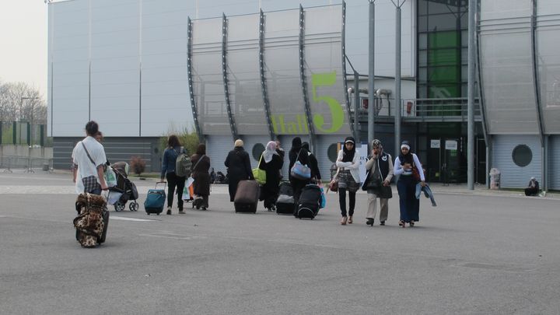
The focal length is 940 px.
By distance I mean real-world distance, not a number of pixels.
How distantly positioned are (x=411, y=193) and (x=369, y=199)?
2.89ft

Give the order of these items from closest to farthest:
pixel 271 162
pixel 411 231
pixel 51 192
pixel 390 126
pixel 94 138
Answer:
pixel 94 138
pixel 411 231
pixel 271 162
pixel 51 192
pixel 390 126

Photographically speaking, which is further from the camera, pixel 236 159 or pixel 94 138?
pixel 236 159

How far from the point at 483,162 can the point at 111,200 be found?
28.9 meters

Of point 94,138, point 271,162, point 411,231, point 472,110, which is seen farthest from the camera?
point 472,110

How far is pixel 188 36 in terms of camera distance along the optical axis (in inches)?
1969

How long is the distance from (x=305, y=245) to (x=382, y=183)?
4768 millimetres

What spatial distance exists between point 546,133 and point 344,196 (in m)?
22.7

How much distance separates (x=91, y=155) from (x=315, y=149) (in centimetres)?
3381

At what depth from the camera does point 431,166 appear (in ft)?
160

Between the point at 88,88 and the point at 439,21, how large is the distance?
27530 mm

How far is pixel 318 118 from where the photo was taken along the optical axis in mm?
46375

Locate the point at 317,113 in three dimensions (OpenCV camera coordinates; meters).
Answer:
(1.86, -2.15, 46.34)

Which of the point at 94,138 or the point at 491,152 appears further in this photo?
the point at 491,152

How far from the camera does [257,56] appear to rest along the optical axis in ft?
158

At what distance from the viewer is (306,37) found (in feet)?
150

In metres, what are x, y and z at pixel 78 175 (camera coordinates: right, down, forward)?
(-3.00, 0.27, 14.02)

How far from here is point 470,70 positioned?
39125 millimetres

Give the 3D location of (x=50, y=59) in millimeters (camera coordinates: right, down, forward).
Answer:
(-16783, -7156, 68500)

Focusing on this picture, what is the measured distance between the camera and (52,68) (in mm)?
68188

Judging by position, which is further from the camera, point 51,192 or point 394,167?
point 51,192

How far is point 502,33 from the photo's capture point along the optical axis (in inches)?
1545

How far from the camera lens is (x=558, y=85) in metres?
38.4
